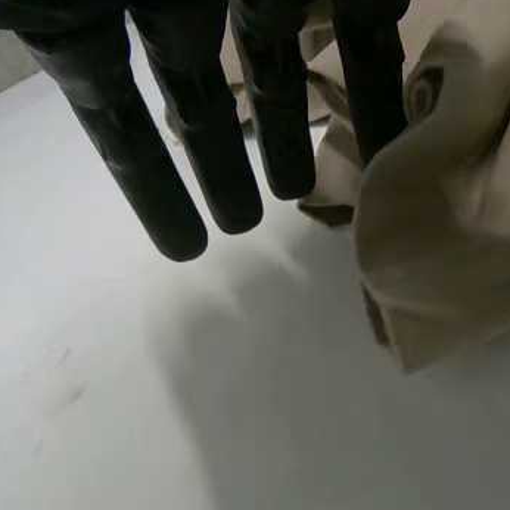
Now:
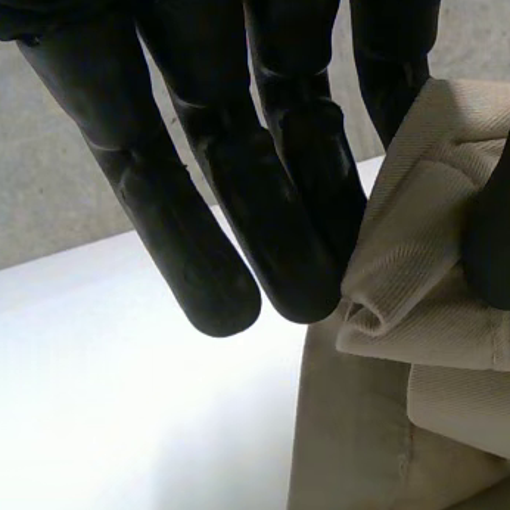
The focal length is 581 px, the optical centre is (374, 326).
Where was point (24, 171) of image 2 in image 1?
out of view
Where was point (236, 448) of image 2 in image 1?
[105, 213]
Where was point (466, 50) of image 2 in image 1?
out of view
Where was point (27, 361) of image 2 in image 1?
out of view
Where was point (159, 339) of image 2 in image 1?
[23, 169]
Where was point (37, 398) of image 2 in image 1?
out of view
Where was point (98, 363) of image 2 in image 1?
out of view
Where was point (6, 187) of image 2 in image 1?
out of view
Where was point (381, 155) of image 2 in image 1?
out of view
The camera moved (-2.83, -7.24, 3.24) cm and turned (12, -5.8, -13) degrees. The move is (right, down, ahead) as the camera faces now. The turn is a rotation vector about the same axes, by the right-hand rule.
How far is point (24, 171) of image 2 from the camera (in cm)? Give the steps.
In image 1: out of view, so can't triangulate
Estimated depth: about 60.1 cm
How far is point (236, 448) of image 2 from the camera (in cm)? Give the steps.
In image 1: (105, 213)
Lens distortion: small
Without the rotation = (105, 213) rotated by (-12, 5.8, 13) degrees = (196, 290)
Parallax in y = 290 - 448 = -158 px
Pixels from centre = 290 - 326 = -36 px
Depth = (focal length * move down - pixels from centre * move ahead) / parallax = (581 * (-7.24) - (-36) * 3.24) / (-158) = (-4206.44 - (-116.64)) / (-158) = -4089.8 / (-158) = 25.9 cm
